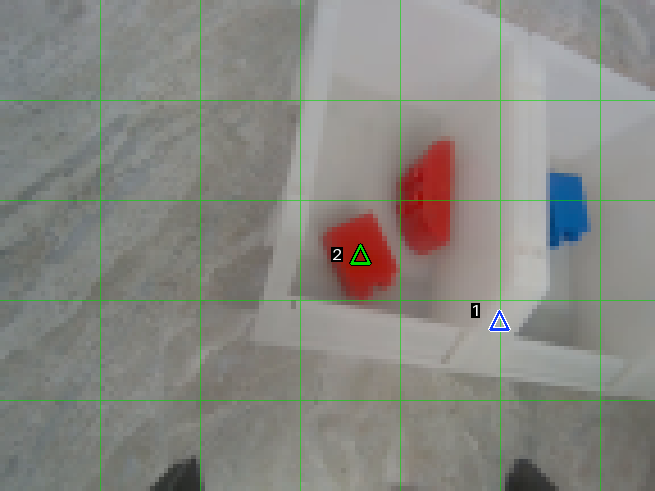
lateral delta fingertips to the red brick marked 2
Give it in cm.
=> Approximately 0.7 cm to the right.
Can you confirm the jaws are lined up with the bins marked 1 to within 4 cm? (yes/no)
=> No.
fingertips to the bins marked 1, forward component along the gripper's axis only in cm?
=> Looks like 10.4 cm.
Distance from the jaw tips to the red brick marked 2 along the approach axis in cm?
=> Estimated 14.5 cm.
